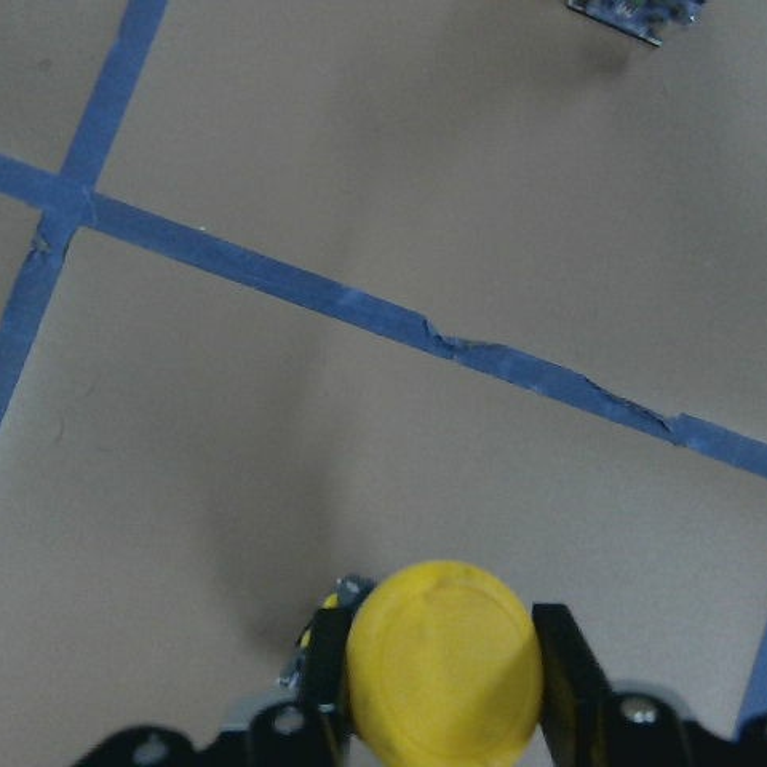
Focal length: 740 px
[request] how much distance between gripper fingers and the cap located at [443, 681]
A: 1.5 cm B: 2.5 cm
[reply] B
